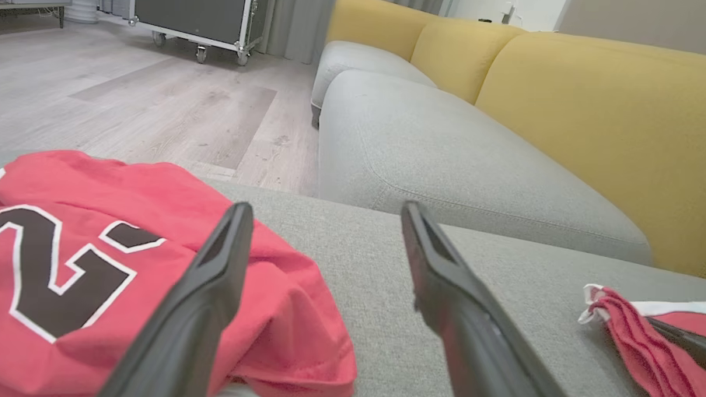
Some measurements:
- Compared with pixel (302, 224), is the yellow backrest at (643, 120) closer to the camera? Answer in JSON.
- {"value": false}
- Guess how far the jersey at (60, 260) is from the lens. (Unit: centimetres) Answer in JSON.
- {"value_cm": 16.4}
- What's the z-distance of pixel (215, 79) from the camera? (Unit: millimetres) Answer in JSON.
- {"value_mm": 2076}
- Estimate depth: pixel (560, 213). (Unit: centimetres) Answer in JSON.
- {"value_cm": 66.0}
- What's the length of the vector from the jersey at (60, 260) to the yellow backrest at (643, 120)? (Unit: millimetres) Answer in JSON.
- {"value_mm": 1025}
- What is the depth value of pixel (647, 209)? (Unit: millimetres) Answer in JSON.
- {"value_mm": 776}
